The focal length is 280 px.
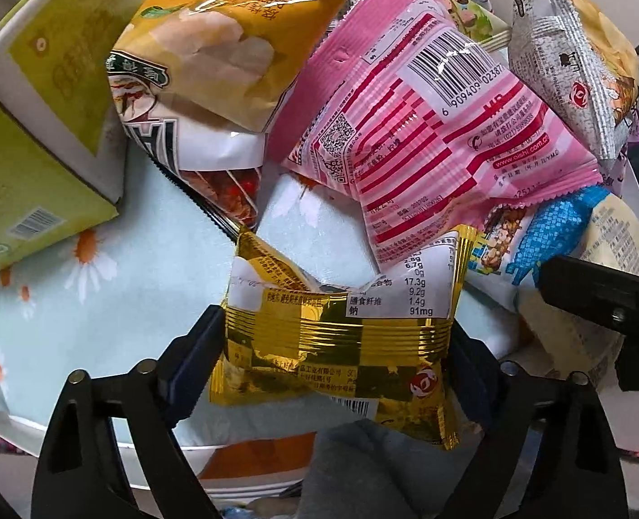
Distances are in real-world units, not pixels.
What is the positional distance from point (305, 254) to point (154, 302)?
86 millimetres

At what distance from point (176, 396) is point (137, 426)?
0.061ft

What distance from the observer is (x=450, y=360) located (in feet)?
0.292

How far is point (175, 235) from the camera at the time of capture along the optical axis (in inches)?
5.39

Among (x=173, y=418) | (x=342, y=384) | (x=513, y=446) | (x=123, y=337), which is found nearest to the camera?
(x=513, y=446)

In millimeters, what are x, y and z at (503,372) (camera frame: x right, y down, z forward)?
(54, 35, 66)

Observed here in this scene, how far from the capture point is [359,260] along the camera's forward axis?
14.9cm

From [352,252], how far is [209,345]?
8.7 centimetres

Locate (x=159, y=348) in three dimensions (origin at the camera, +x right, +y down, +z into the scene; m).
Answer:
(-0.083, 0.048, 0.124)

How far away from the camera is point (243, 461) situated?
796mm

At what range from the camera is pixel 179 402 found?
0.068 meters

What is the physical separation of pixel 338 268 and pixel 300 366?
0.064 metres

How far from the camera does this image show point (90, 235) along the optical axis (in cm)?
13.4

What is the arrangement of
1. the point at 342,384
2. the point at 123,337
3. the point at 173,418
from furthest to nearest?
the point at 123,337, the point at 342,384, the point at 173,418

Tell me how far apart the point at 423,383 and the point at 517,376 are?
3.2 cm

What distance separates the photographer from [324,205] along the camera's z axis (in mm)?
151

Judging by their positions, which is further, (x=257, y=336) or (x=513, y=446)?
(x=257, y=336)

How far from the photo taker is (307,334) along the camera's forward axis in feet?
0.313

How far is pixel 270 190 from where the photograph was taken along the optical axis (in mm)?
151

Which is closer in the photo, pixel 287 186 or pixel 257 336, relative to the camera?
pixel 257 336

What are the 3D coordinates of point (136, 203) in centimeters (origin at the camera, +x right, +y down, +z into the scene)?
(-11.0, -3.1, 13.9)

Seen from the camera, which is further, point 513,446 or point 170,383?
point 170,383

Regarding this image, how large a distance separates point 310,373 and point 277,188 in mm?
101
